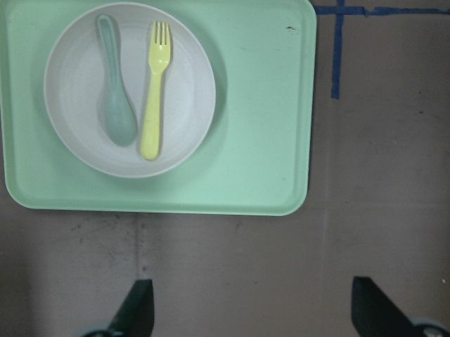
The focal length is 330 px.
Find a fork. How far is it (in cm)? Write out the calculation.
Pixel: (159, 53)
Opposite edges: (150, 159), (162, 22)
Span in the image = sqrt((162 - 150)**2 + (159 - 22)**2) = 138 px
True span ~ 16.2 cm
Distance from the camera = focal length * true span / span in the image = 330 * 16.2 / 138 = 38.7 cm
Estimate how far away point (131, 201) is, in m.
0.42
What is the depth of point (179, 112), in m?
0.41
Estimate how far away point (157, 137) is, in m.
0.40
